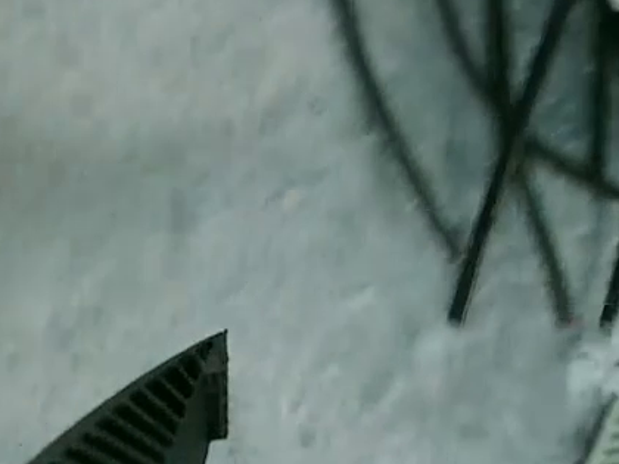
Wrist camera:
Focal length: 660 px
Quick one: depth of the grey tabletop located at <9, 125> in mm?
216mm
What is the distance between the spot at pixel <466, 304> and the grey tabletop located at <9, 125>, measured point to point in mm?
162mm
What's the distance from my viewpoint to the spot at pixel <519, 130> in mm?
212mm
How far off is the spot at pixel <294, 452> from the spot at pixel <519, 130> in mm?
132mm
